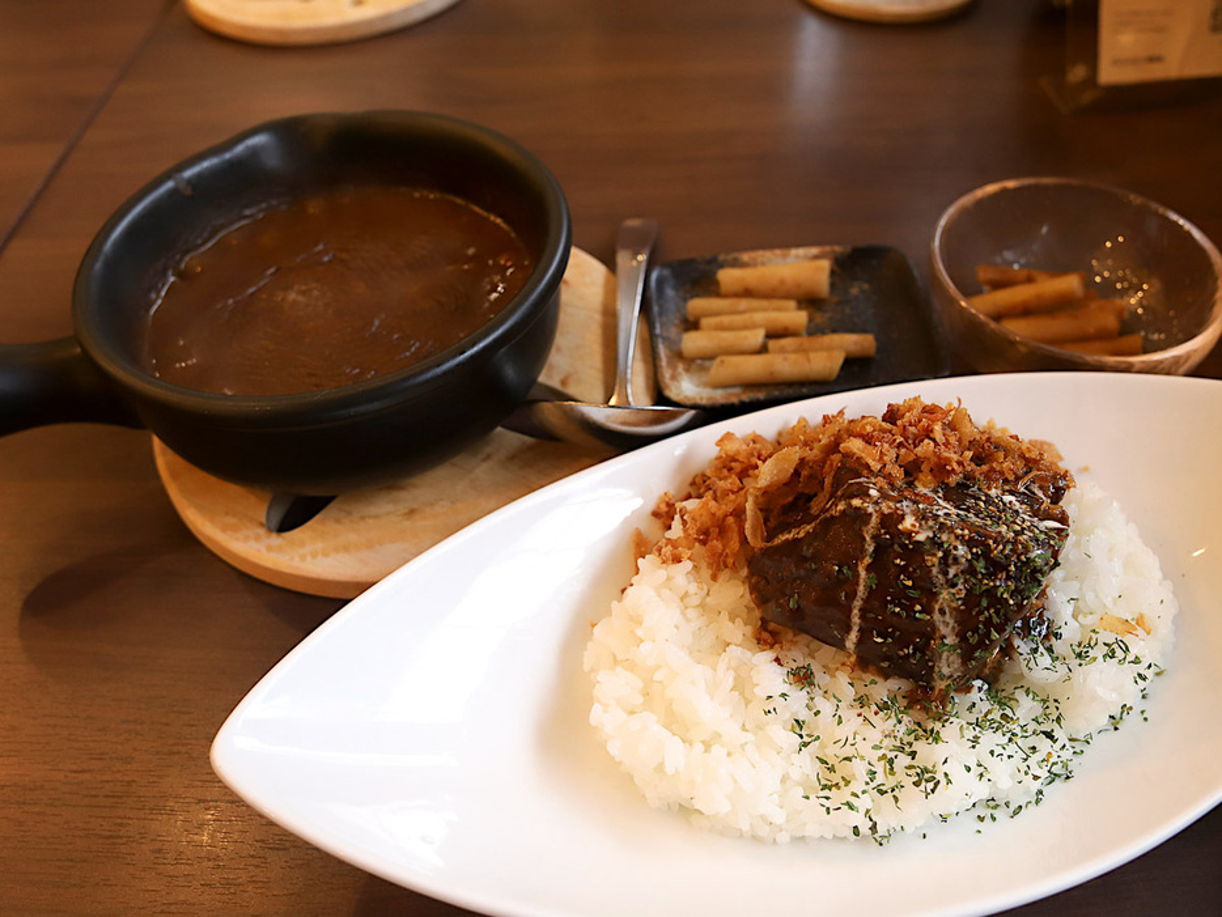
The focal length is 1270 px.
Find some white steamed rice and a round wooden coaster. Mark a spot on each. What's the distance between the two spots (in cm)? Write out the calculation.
White steamed rice: at (861, 725), depth ≈ 36.0 cm
Round wooden coaster: at (424, 496), depth ≈ 42.1 cm
Offset across the image ≈ 14.7 cm
Depth offset = 42.1 − 36.0 = 6.1 cm
Straight-line distance = √(offset across the image² + depth offset²) = √(14.7² + 6.1²) = 15.9 cm
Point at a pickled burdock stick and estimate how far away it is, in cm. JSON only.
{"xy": [775, 368], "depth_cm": 44.7}
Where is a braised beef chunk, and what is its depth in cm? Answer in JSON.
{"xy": [912, 572], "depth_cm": 34.8}
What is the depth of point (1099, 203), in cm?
49.7
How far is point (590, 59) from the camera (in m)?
0.650
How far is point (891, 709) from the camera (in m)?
0.364
